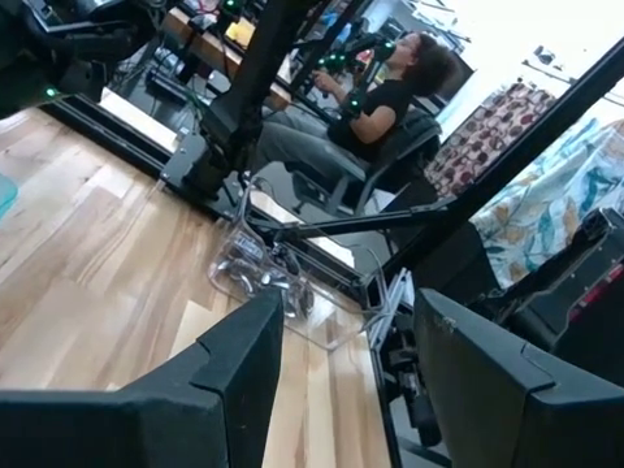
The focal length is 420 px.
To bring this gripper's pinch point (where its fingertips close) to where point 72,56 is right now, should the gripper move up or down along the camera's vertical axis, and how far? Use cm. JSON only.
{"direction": "up", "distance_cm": 16.6}

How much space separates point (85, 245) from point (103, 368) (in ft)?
0.514

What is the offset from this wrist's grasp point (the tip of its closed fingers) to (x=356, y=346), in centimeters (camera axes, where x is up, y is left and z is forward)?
(-16.3, -6.2, 57.3)

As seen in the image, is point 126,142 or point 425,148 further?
point 425,148

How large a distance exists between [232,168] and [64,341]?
0.350 metres

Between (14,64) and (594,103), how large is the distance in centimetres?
69.9

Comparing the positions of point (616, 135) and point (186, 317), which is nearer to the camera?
point (186, 317)

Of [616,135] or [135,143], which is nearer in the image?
[135,143]

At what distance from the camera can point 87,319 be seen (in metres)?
0.409

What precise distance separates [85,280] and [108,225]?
0.099 metres

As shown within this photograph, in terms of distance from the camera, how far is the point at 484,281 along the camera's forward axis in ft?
8.894

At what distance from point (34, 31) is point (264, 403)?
370mm

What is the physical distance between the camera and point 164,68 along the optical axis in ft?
8.454

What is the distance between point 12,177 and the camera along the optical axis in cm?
47.4

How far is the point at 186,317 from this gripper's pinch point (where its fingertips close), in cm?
42.1

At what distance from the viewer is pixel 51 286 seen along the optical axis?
408 millimetres

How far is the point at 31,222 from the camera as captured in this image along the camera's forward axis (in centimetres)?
44.6

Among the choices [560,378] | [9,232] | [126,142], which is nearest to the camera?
[560,378]

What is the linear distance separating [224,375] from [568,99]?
0.695 meters

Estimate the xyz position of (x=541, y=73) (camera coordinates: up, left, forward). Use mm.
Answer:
(1658, -2370, 4313)

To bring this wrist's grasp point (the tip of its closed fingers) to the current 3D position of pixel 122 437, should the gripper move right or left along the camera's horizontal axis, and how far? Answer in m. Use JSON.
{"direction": "left", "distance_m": 0.027}

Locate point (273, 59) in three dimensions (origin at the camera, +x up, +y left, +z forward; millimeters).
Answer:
(224, 49, 541)

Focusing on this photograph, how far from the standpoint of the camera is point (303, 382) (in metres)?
0.540

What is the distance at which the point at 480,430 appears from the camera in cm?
7.3

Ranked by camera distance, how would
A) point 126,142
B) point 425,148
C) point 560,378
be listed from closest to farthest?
point 560,378, point 126,142, point 425,148

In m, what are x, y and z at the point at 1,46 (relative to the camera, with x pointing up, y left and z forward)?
(0.145, 0.239, 0.324)

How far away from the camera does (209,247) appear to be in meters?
0.619
